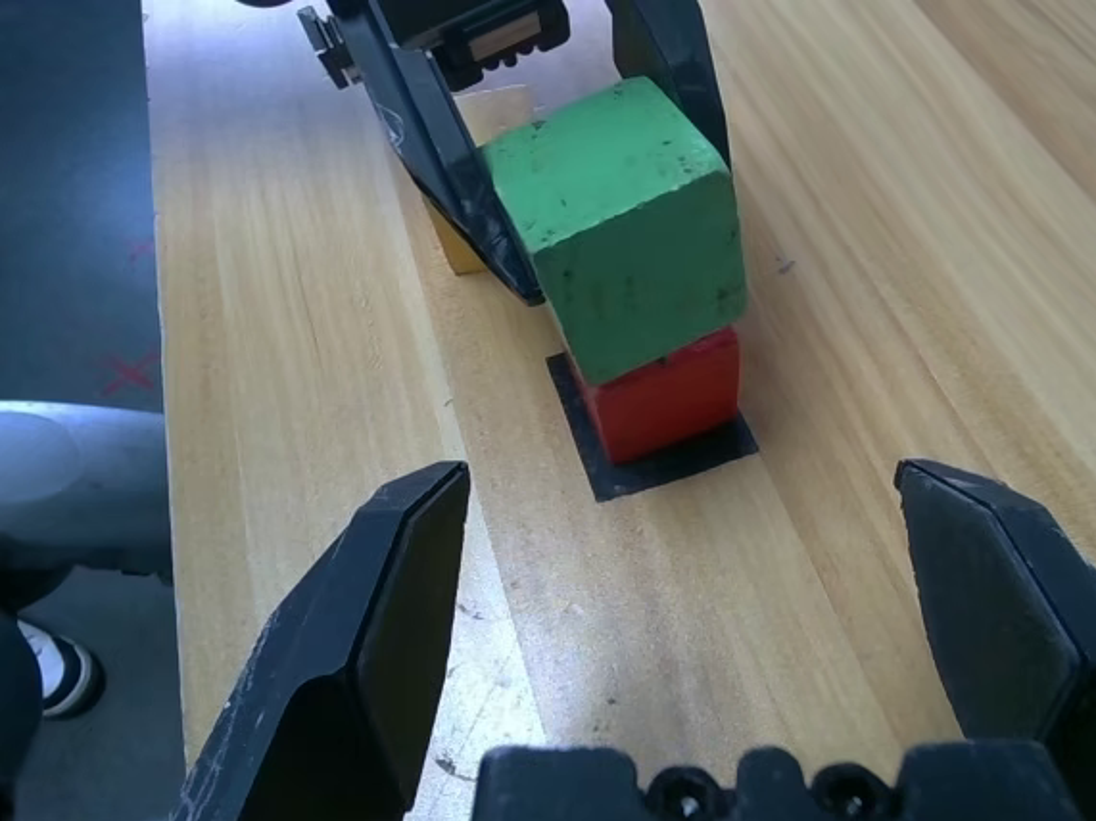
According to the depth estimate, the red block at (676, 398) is 8 inches from the camera.
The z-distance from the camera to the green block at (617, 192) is 5 inches.
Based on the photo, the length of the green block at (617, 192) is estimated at 2 inches.
